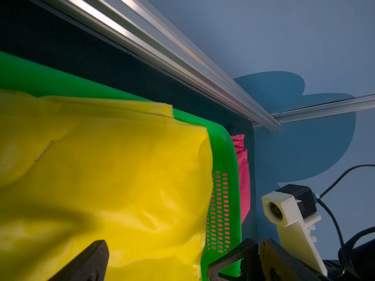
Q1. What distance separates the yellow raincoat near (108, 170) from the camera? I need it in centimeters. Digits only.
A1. 11.7

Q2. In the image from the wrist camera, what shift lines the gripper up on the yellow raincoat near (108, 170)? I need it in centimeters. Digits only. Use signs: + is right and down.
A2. (-5.7, -2.0)

